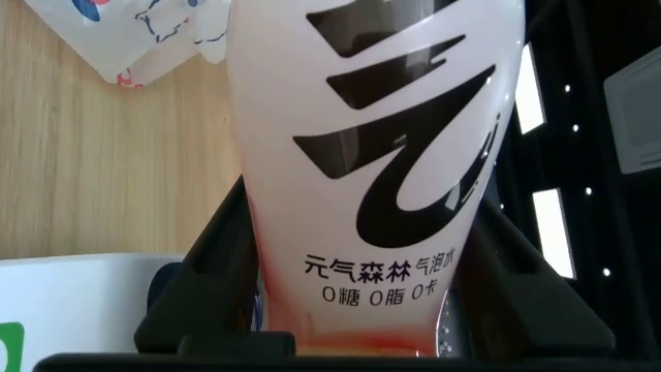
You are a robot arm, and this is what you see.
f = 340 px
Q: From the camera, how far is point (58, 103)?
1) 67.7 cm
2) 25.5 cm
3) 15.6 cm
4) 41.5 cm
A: 3
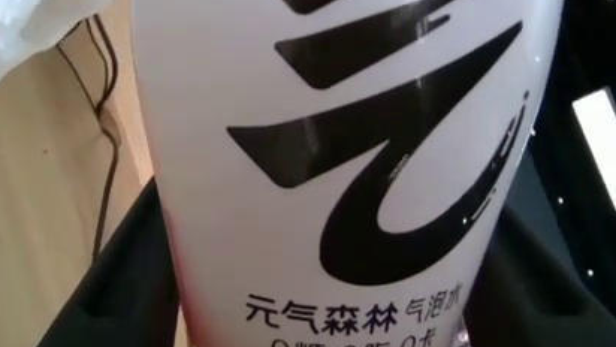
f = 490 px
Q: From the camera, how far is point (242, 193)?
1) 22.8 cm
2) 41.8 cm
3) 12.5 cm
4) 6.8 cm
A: 4
